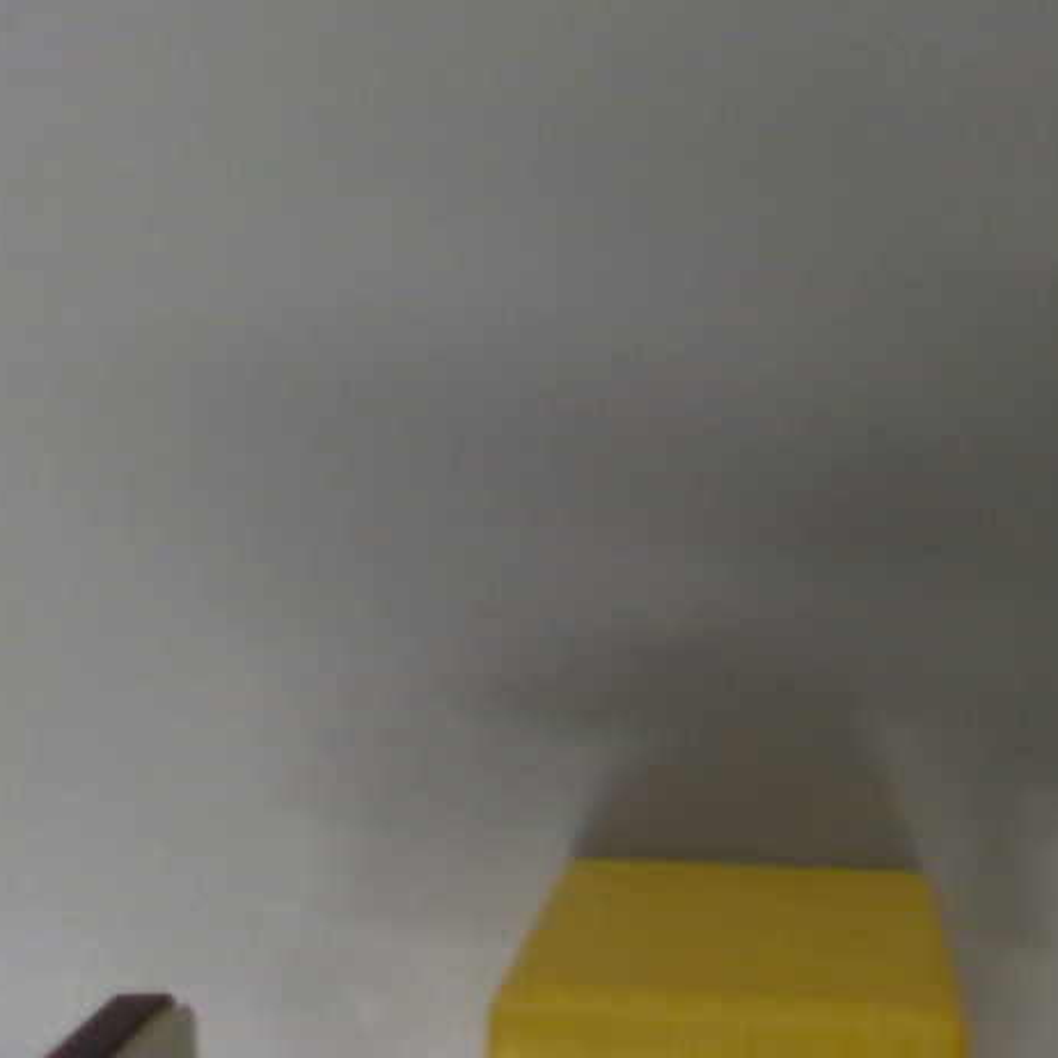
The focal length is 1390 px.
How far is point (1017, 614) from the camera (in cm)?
16.5
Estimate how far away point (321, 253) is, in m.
0.169
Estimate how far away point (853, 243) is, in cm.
16.4
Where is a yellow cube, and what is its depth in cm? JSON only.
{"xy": [651, 960], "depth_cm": 13.7}
